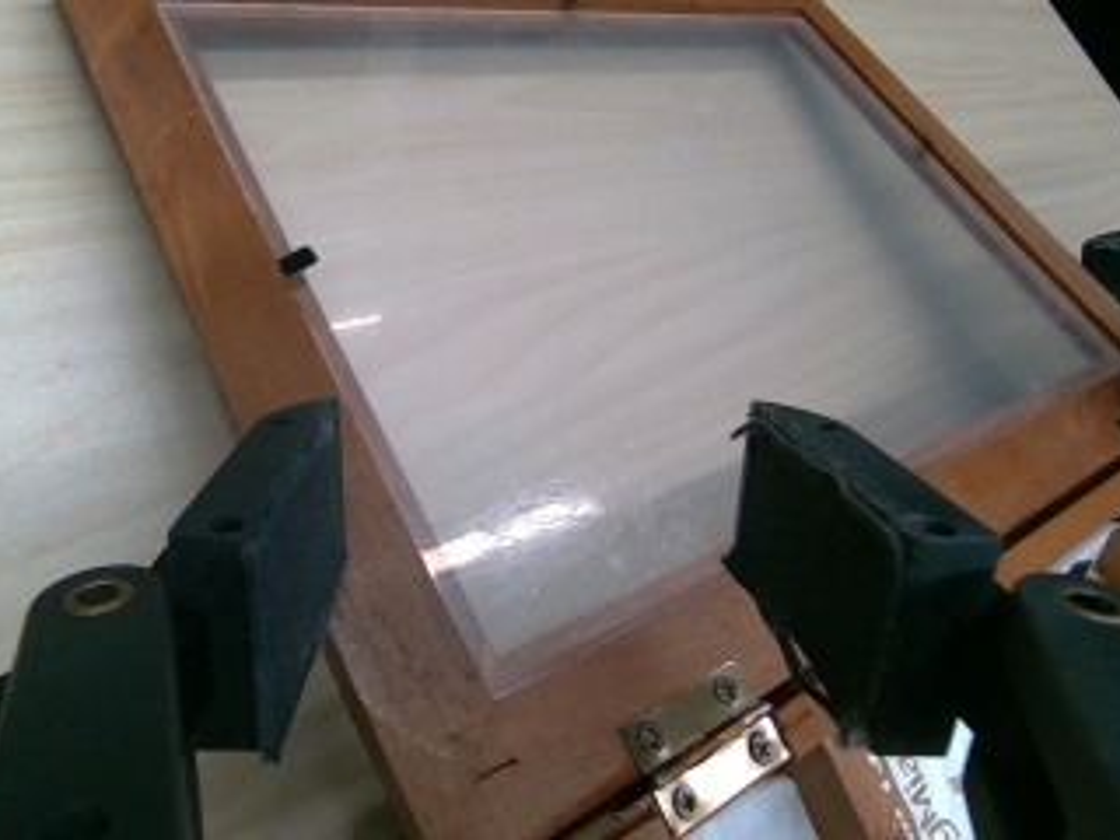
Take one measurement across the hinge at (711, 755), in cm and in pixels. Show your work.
Real span ≈ 1.6 cm
Edge pixels: (676, 698), (736, 796)
Apparent span = √((736 − 676)² + (796 − 698)²) = 115 px
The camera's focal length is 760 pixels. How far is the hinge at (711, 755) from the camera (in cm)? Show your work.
Distance = focal length × real span / apparent span = 760 × 1.6 / 115 = 10.6 cm
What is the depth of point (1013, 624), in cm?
6.4
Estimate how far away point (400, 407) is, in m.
0.167
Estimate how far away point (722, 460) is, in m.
0.200
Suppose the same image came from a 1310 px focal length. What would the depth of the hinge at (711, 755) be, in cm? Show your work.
Distance = focal length × real span / apparent span = 1310 × 1.6 / 115 = 18.2 cm
